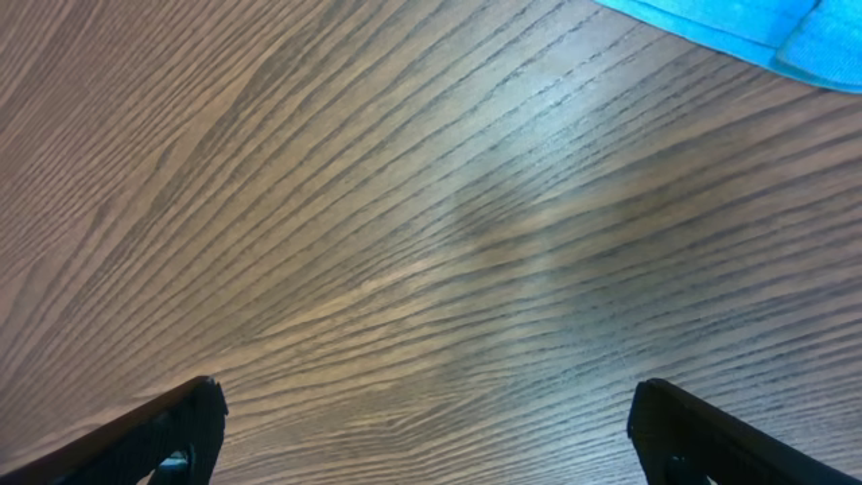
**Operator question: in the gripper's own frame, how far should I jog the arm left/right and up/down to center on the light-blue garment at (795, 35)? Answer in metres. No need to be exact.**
right: 0.11, up: 0.07

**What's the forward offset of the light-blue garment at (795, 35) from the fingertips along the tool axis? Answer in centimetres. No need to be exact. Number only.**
7

